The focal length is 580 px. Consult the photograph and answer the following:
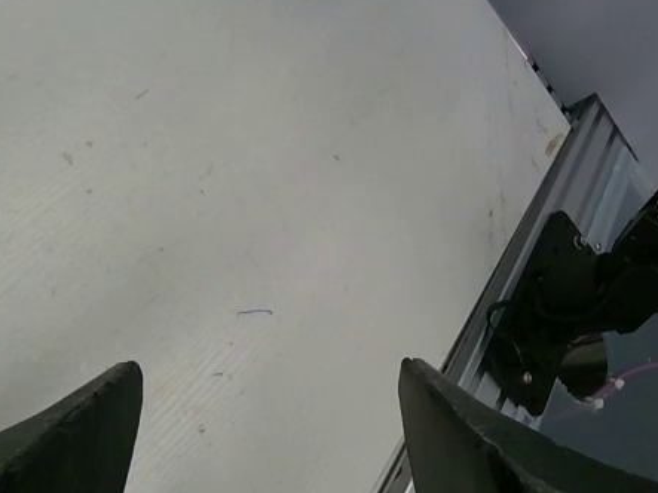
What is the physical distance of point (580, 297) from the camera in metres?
0.45

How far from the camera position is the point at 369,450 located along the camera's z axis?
0.37 meters

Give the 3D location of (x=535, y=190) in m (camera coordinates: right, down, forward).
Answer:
(0.197, -0.053, 0.563)

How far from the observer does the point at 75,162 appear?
0.986 feet

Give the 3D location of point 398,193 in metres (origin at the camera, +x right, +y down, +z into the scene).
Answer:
(0.053, -0.040, 0.446)

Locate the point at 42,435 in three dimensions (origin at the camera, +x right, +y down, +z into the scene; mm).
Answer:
(-47, 31, 91)

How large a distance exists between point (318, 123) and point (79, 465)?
34.1 cm

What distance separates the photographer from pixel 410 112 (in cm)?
48.1

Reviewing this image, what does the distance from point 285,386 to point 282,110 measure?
18.5 centimetres

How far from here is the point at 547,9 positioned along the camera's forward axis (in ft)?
2.11

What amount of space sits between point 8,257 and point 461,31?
0.45 m

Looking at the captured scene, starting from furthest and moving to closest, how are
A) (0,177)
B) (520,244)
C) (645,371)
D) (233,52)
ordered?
(645,371), (520,244), (233,52), (0,177)

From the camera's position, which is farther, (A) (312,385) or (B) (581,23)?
(B) (581,23)

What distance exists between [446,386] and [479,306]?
363mm

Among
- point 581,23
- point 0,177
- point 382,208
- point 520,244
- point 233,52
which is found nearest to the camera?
point 0,177

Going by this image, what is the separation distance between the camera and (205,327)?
1.053 ft

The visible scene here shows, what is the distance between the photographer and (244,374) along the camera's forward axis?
0.33 meters

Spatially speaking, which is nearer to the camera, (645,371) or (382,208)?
(382,208)

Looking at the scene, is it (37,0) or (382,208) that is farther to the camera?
(382,208)

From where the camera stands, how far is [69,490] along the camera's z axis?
95 millimetres

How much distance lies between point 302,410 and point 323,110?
0.21 metres

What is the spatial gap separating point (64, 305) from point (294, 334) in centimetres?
13.6

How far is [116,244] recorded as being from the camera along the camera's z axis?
0.30 metres
